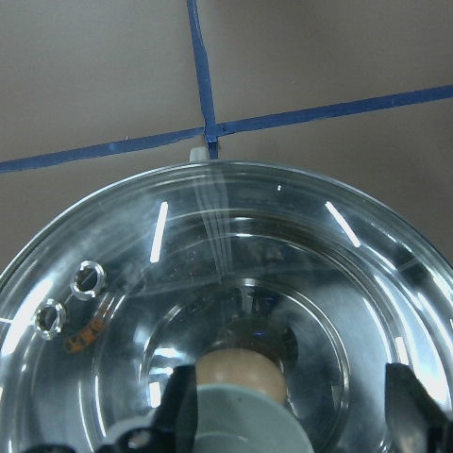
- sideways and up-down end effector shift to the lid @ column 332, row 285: right 3.1 cm and up 1.5 cm
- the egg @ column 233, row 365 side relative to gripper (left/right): left
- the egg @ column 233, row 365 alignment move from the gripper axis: left 2.6 cm and down 2.5 cm
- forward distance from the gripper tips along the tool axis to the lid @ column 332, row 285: 9.8 cm
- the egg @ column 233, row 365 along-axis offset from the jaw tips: 7.9 cm
